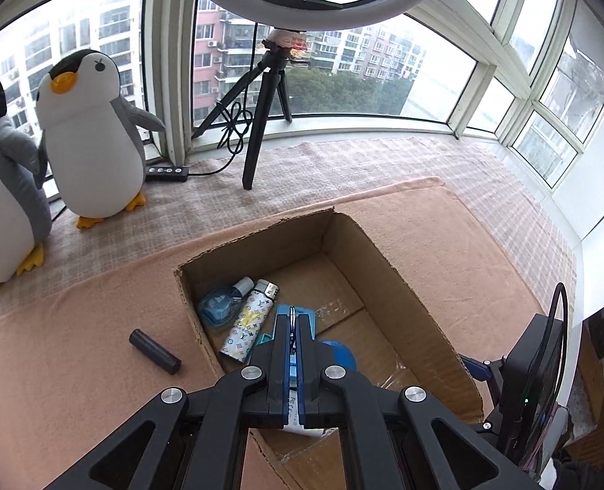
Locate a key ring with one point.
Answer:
(292,312)

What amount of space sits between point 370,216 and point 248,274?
203 millimetres

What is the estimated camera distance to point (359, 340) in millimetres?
240

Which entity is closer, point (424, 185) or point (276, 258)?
point (276, 258)

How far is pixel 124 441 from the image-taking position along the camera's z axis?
0.04m

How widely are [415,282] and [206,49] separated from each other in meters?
0.44

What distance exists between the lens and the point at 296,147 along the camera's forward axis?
0.43m

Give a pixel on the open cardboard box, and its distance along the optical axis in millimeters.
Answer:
[419, 307], 208 millimeters

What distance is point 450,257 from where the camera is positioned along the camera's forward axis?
1.144ft

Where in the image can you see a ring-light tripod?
(264,116)

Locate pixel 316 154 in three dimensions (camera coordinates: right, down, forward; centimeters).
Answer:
(2.6, -15.7, 42.9)

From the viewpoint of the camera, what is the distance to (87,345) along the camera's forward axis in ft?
0.55

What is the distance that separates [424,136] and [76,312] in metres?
0.84

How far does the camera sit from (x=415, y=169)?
0.49m

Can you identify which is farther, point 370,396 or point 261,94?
point 261,94

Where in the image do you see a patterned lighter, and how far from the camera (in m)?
[249,322], 0.213 m

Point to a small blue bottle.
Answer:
(222,305)

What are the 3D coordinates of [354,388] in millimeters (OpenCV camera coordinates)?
(16, 44, 68)

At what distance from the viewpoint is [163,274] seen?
0.23 meters

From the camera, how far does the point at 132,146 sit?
0.23 m

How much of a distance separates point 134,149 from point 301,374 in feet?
0.95

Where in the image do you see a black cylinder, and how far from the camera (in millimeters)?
[156,351], 177 millimeters

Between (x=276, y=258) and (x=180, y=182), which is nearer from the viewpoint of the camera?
(x=276, y=258)
